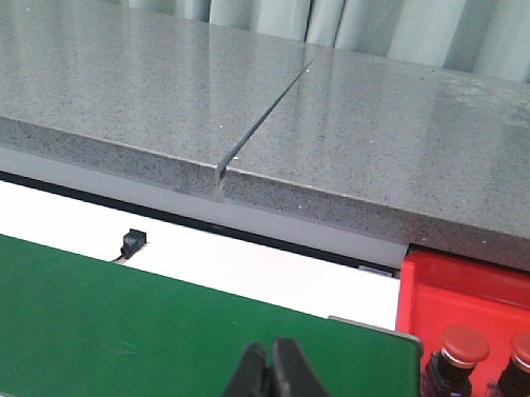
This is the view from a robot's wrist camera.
Operator: From the viewpoint of someone looking back toward the camera, is the red button @ <465, 344> right of the small black plug @ <135, 239>?
Robot: No
Operator: For the shortest reach from an image edge to the red tray @ <446, 290>, should the arm enter from the left or right edge?
Robot: Right
Operator: Moving leftward in the image from the small black plug @ <135, 239>, is the gripper heading away from or toward the red button @ <465, 344>?
Robot: Away from
Operator: If the rule is 'grab the red button @ <465, 344> unless it is closer to the camera than the small black plug @ <135, 239>', should the red button @ <465, 344> be grabbed?
Robot: No
